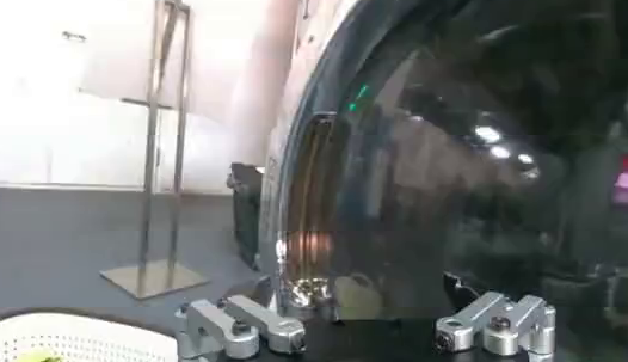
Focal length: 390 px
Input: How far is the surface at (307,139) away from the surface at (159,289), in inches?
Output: Estimated: 50.9 in.
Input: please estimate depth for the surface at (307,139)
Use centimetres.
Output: The camera is 37.3 cm from the surface at (307,139).
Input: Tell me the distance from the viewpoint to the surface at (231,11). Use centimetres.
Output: I'd estimate 155.1 cm.
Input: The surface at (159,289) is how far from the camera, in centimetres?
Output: Around 145.4 cm.
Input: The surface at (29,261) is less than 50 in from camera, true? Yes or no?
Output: no
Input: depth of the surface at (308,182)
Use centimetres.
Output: 39.2 cm from the camera.
